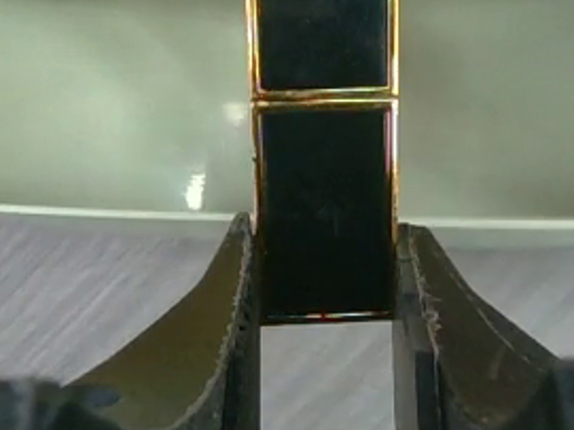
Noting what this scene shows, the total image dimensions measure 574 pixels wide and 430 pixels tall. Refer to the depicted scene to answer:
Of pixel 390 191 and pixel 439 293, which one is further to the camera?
pixel 390 191

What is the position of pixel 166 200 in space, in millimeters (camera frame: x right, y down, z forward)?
(-45, -6, 322)

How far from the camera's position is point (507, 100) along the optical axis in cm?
29.4

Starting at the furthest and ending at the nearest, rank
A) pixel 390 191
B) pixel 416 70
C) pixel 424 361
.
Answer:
pixel 416 70
pixel 390 191
pixel 424 361

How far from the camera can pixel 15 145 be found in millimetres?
273

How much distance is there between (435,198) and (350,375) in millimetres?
70

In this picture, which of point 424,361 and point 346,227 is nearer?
point 424,361

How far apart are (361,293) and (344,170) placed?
2.1 cm

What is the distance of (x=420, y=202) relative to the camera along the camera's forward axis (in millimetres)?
299

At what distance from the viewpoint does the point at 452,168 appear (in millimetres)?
298

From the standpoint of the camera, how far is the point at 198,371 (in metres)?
0.086

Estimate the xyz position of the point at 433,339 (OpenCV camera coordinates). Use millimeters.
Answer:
(16, 14, 94)

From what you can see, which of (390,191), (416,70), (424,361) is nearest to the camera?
(424,361)

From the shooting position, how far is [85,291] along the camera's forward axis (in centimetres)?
33.1

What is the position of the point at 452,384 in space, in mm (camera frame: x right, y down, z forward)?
(16, 16, 80)

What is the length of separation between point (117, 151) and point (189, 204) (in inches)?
1.32

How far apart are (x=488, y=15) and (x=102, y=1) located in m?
0.138

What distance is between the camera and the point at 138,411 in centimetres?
7.2

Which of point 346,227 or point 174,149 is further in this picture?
point 174,149

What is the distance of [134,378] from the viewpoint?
8.4 cm

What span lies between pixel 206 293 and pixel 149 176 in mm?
219

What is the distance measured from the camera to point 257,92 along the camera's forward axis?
13.3 cm

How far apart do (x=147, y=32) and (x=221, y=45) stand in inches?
1.09
